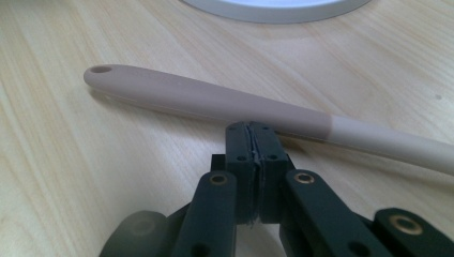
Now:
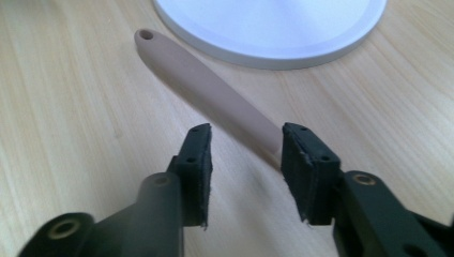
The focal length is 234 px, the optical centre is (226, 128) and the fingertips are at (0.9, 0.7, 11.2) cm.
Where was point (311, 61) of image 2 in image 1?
[336, 8]
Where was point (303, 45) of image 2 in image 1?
out of view
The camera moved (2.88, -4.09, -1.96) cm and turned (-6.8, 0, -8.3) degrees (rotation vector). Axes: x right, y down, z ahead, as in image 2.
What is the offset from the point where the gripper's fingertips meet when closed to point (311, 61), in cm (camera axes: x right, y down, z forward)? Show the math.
Same point in image 1: (336, 8)
Lens distortion: small
With the camera's turn undone = (336, 8) rotated by (6.8, 0, 8.3) degrees = (363, -10)
Parallax in y = -10 - 61 = -71 px
Pixels from centre = -10 - 128 = -138 px
Depth = (focal length · move down - pixels from centre · move ahead) / parallax = (234 · (-4.09) - (-138) · (-1.96)) / (-71) = (-957.06 - 270.48) / (-71) = -1227.54 / (-71) = 17.3 cm
Right of the camera = (x - centre x) · depth / focal length = (311 - 226) · 17.3 / 234 = 6.3 cm
Down from the camera = (y - centre y) · depth / focal length = (61 - 128) · 17.3 / 234 = -5.0 cm
Offset = (right, down, depth) - fingertips = (6.3, -5.0, 17.3) - (0.9, 0.7, 11.2) = (5.4, -5.7, 6.1) cm
Is that point where the fingertips would close? no
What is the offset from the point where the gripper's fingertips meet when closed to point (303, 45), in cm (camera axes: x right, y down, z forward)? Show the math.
Same point in image 1: out of view, so can't triangulate
Estimated depth ≈ 16.9 cm
Right of the camera = (x - centre x) · depth / focal length = (303 - 226) · 16.9 / 234 = 5.6 cm
Down from the camera = (y - centre y) · depth / focal length = (45 - 128) · 16.9 / 234 = -6.0 cm
Offset = (right, down, depth) - fingertips = (5.6, -6.0, 16.9) - (0.9, 0.7, 11.2) = (4.7, -6.7, 5.7) cm
Is that point where the fingertips would close? no
